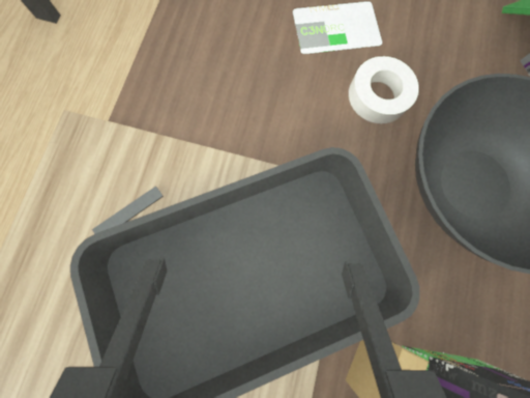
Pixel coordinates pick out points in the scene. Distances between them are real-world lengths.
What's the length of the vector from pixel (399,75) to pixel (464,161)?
about 10.2 cm
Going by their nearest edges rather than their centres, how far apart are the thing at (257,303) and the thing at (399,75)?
about 6.3 cm
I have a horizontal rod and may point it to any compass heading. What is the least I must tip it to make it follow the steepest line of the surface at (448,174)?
about 0°
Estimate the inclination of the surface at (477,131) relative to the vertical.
about 53°
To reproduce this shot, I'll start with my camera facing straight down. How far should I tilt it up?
about 13°
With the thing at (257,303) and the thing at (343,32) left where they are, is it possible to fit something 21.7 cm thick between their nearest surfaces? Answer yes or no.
no
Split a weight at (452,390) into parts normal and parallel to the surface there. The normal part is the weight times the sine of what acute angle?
about 17°
